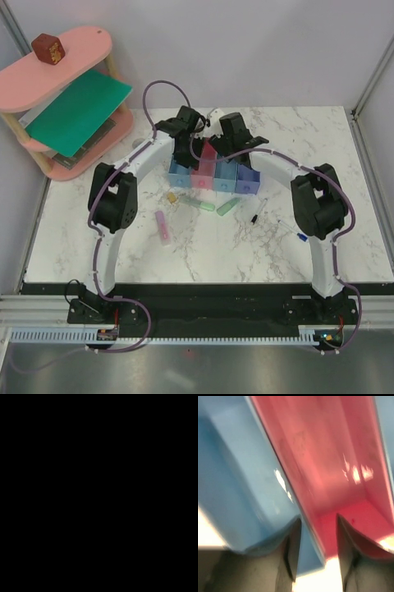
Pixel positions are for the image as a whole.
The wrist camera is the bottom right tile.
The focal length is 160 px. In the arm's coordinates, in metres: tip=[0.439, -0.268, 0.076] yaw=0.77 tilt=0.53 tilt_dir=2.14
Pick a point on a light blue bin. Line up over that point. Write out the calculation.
Light blue bin: pixel (231, 490)
Where the gripper would land: (312, 496)
Offset right in the image ~ -0.088 m
Offset up in the image ~ 0.016 m
Image right, in the arm's axes = (cos(yaw), sin(yaw)) = (cos(0.77), sin(0.77)) = (0.718, 0.696)
Image up, in the arm's axes = (-sin(yaw), cos(yaw)) = (-0.696, 0.718)
Move = offset right * image right + offset up * image up = -0.088 * (0.718, 0.696) + 0.016 * (-0.696, 0.718) = (-0.074, -0.050) m
New position = tip + move = (0.439, -0.268) + (-0.074, -0.050) = (0.365, -0.318) m
Length of the move = sqrt((-0.074)**2 + (-0.050)**2) = 0.089 m
Lined up before the move (within 0.02 m)? 0.089 >= 0.02, so no
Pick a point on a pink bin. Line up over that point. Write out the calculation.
Pink bin: pixel (341, 477)
Where the gripper would land: (312, 496)
Offset right in the image ~ 0.034 m
Offset up in the image ~ 0.021 m
Image right, in the arm's axes = (cos(yaw), sin(yaw)) = (cos(0.77), sin(0.77)) = (0.718, 0.696)
Image up, in the arm's axes = (-sin(yaw), cos(yaw)) = (-0.696, 0.718)
Move = offset right * image right + offset up * image up = 0.034 * (0.718, 0.696) + 0.021 * (-0.696, 0.718) = (0.010, 0.039) m
New position = tip + move = (0.439, -0.268) + (0.010, 0.039) = (0.449, -0.229) m
Length of the move = sqrt(0.010**2 + 0.039**2) = 0.040 m
Lined up before the move (within 0.02 m)? 0.040 >= 0.02, so no
